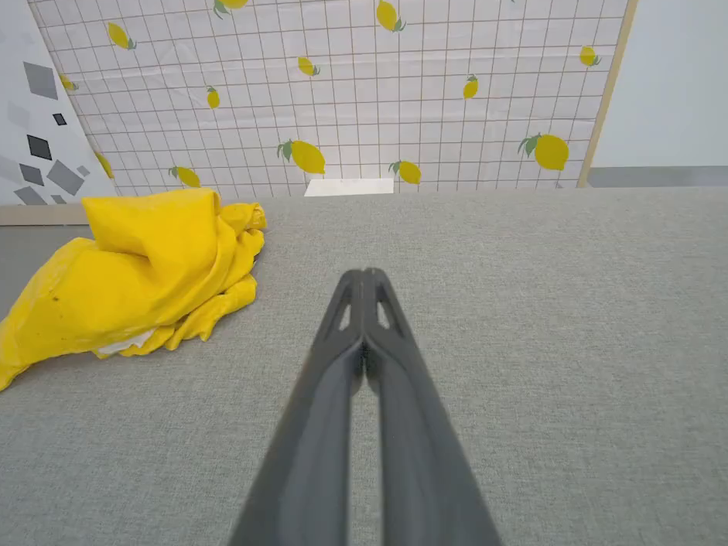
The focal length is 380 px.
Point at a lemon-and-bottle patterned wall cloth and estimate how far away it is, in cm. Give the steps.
Pixel: (247, 90)
Endpoints: (70, 94), (602, 94)
Size in pixels = 602 - 70 = 532 px
True size ≈ 123.8 cm
Depth = focal length * true size / size in pixels = 380 * 123.8 / 532 = 88.4 cm
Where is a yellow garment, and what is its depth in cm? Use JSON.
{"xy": [157, 278], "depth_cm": 26.2}
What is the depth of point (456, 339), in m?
0.261
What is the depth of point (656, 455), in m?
0.193
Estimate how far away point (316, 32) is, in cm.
78.2
